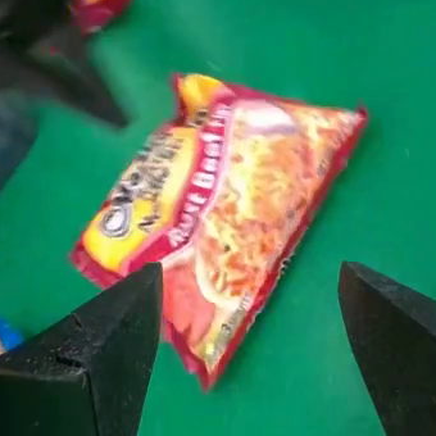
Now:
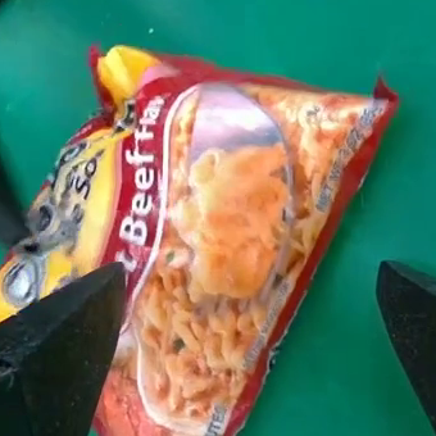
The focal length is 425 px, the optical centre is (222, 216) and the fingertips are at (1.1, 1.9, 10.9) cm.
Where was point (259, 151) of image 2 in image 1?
[284, 137]
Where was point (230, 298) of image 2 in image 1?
[260, 222]
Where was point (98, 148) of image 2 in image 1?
[181, 134]
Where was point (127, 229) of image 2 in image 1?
[200, 180]
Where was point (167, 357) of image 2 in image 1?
[218, 256]
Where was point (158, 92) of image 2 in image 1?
[222, 101]
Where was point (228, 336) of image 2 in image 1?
[258, 245]
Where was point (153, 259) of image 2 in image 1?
[215, 198]
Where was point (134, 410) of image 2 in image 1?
[191, 293]
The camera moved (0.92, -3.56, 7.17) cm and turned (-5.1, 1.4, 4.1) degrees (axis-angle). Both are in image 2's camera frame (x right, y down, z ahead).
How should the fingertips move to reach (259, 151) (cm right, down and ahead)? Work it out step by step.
Same point in image 1: (284, 137)
Lens distortion: small
Without the rotation = (284, 137) rotated by (5.1, -1.4, -4.1) degrees = (267, 93)
Disparity in y = 93 - 151 = -58 px
Pixels from centre = 93 - 216 = -123 px
Depth = (focal length * move down - pixels from centre * move ahead) / disparity = (425 * (-3.56) - (-123) * 7.17) / (-58) = (-1513 - (-881.91)) / (-58) = -631.09 / (-58) = 10.9 cm
Right of the camera = (x - centre x) * depth / focal length = (259 - 222) * 10.9 / 425 = 0.9 cm
Down from the camera = (y - centre y) * depth / focal length = (151 - 216) * 10.9 / 425 = -1.7 cm
Offset = (right, down, depth) - fingertips = (0.9, -1.7, 10.9) - (1.1, 1.9, 10.9) = (-0.2, -3.6, 0.0) cm
If I closed now, would that point be between the fingertips? no
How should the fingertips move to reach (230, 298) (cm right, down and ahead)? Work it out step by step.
Same point in image 1: (260, 222)
Lens distortion: small
Without the rotation = (260, 222) rotated by (5.1, -1.4, -4.1) degrees = (249, 182)
Disparity in y = 182 - 298 = -116 px
Pixels from centre = 182 - 216 = -34 px
Depth = (focal length * move down - pixels from centre * move ahead) / disparity = (425 * (-3.56) - (-34) * 7.17) / (-116) = (-1513 - (-243.78)) / (-116) = -1269.22 / (-116) = 10.9 cm
Right of the camera = (x - centre x) * depth / focal length = (230 - 222) * 10.9 / 425 = 0.2 cm
Down from the camera = (y - centre y) * depth / focal length = (298 - 216) * 10.9 / 425 = 2.1 cm
Offset = (right, down, depth) - fingertips = (0.2, 2.1, 10.9) - (1.1, 1.9, 10.9) = (-0.9, 0.2, 0.0) cm
If I closed now, would that point be between the fingertips? yes
